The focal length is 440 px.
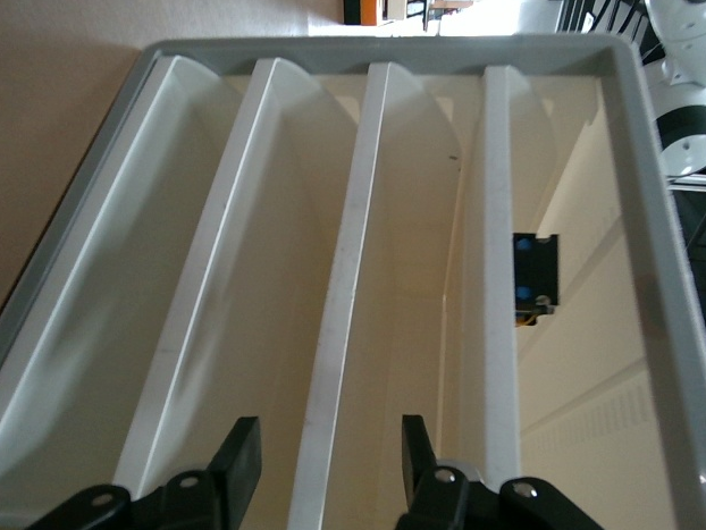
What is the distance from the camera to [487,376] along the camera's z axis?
164 mm

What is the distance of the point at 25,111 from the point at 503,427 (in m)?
0.244

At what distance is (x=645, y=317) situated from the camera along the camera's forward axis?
0.584ft

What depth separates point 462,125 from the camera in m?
0.281

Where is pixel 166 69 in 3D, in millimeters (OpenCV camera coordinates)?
(-112, -117, 266)

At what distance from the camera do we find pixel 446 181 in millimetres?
328

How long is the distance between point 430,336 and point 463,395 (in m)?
0.294

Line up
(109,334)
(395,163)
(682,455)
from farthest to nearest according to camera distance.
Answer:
(395,163), (109,334), (682,455)

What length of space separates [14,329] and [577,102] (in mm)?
314

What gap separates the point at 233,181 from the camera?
0.220m

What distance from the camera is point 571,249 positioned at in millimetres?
280

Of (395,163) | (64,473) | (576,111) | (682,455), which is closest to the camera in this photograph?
(682,455)

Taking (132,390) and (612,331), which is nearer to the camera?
(612,331)

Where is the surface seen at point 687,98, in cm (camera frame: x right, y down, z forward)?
(41.7, -20.8, 54.1)

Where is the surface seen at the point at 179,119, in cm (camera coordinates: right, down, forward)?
(-10.7, -9.0, 27.5)

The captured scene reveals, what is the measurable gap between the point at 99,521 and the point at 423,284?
0.413 m

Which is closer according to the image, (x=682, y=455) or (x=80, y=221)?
(x=682, y=455)

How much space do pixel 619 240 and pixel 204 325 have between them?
0.665ft

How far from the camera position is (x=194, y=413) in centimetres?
19.0

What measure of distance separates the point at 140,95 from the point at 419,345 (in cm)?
35.5

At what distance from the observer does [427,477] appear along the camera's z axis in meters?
0.114

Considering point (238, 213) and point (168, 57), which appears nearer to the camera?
point (238, 213)

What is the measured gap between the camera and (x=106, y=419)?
0.222m
